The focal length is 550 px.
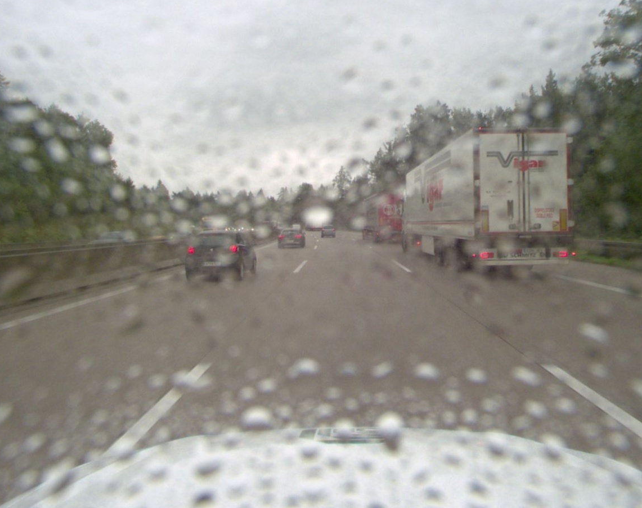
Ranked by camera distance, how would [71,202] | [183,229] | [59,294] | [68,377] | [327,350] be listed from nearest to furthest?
[68,377] < [327,350] < [59,294] < [183,229] < [71,202]

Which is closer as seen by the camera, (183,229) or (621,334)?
(621,334)

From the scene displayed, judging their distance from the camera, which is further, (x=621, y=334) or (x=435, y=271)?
(x=435, y=271)

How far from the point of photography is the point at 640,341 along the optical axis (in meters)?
6.83

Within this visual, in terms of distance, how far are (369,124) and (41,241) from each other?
114 ft

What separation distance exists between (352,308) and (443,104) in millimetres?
6184

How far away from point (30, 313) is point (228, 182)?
17.9ft

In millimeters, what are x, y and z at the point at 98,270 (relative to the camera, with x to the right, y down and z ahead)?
(-6089, 417, 15290)

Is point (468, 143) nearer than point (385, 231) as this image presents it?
Yes

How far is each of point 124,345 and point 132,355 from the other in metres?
0.61

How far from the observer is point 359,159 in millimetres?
40847

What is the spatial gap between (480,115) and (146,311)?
29.1ft

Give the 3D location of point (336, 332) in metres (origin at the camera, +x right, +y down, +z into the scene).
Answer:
(0.23, 1.09, 7.93)

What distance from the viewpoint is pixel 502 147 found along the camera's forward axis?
1318 cm

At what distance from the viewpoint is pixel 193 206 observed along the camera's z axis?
14017 millimetres

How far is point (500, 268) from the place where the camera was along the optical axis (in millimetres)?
13371

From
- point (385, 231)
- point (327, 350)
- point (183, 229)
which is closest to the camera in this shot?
point (327, 350)

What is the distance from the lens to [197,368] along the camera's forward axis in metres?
5.99

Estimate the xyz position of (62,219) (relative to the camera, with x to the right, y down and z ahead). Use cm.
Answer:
(-3098, -421, 6669)

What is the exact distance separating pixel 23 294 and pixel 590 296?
460 inches

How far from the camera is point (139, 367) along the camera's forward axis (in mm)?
6221

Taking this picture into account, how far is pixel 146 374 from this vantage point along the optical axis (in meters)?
5.86

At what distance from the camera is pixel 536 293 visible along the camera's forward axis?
37.6 ft
